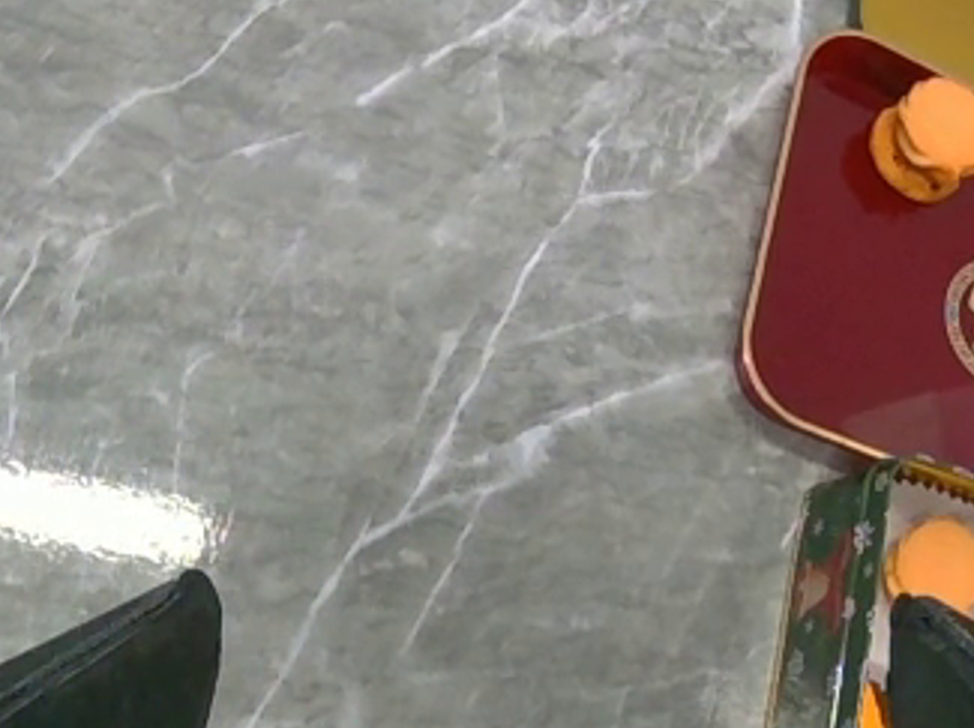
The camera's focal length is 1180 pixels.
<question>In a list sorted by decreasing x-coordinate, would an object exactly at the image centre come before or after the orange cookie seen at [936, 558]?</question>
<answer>after</answer>
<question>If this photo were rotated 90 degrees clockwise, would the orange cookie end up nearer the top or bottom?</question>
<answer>bottom</answer>
